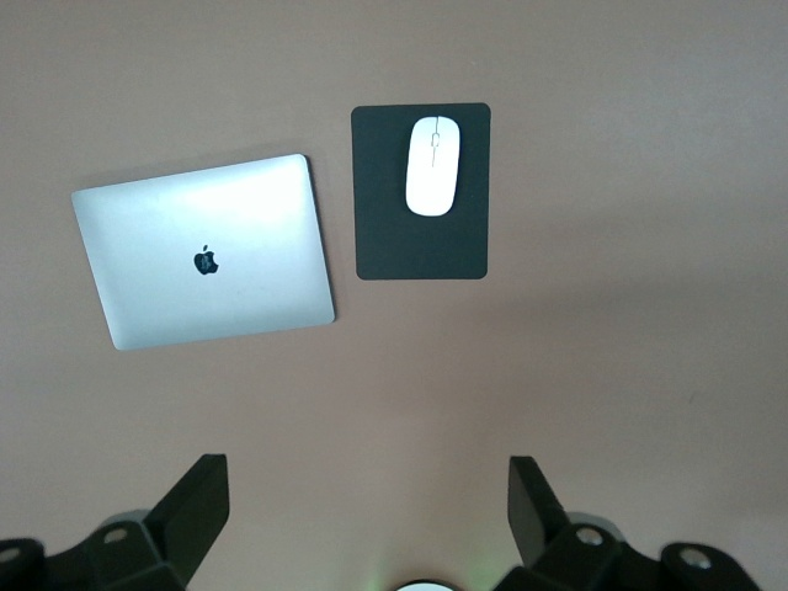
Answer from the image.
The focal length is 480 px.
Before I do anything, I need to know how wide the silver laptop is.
approximately 8.3 in

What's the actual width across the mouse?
approximately 2.3 in

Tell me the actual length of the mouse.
approximately 4.5 in

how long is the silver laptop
approximately 11.9 in

